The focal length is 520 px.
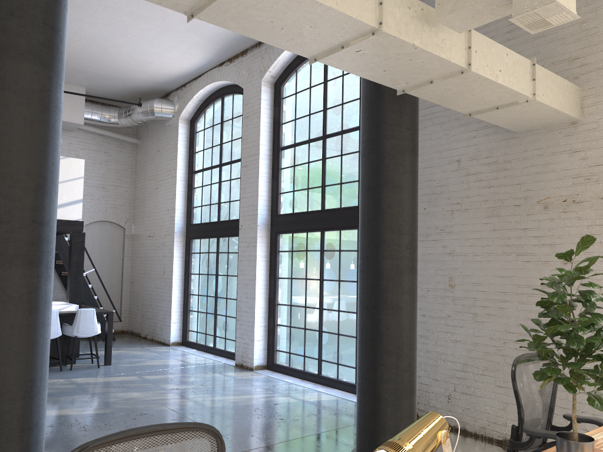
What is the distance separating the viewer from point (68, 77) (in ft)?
34.9

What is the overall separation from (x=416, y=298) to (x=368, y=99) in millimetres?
1826

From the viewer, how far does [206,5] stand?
2.72 meters

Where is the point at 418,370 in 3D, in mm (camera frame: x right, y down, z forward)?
(1304, 1523, 5825)

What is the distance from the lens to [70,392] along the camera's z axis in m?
6.63

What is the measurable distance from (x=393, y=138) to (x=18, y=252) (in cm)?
308

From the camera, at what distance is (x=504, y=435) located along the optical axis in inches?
197

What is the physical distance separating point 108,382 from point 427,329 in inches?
176

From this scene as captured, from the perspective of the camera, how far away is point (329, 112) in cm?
774

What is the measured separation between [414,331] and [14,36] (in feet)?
11.8

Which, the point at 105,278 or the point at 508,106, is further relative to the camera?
the point at 105,278

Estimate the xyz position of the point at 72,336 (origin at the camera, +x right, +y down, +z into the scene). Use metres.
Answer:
(-3.73, 1.68, 8.52)

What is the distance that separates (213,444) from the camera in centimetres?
191

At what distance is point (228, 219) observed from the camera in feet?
32.0

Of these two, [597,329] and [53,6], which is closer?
[597,329]

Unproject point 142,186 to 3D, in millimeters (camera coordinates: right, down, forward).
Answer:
(-3745, -1124, 12275)

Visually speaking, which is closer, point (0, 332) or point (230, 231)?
point (0, 332)

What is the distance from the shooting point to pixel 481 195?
535cm

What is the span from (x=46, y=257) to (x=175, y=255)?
26.7 feet

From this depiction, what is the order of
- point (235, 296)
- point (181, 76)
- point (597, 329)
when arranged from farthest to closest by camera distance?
point (181, 76)
point (235, 296)
point (597, 329)

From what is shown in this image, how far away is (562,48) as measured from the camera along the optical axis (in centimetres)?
479

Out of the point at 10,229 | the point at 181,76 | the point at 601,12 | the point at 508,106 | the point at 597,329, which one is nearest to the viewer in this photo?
the point at 597,329

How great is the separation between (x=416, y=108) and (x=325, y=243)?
3286mm
